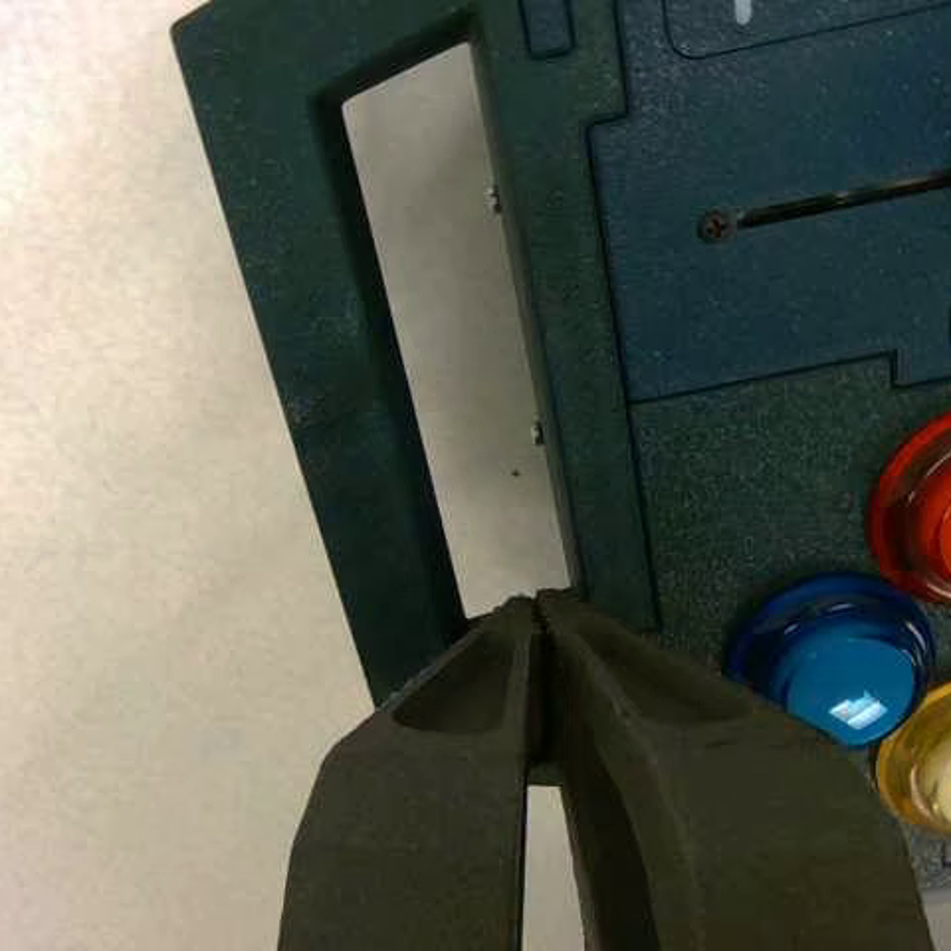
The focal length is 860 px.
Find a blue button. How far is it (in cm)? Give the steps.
Location: (837, 660)
Edge pixels: (761, 602), (919, 697)
Span in pixels = √((919 - 761)² + (697 - 602)²) = 184 px
True span ≈ 2.7 cm
Distance = focal length · true span / span in pixels = 860 · 2.7 / 184 = 12.6 cm
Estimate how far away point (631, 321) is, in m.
0.111
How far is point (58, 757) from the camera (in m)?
0.245
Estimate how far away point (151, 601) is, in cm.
22.7
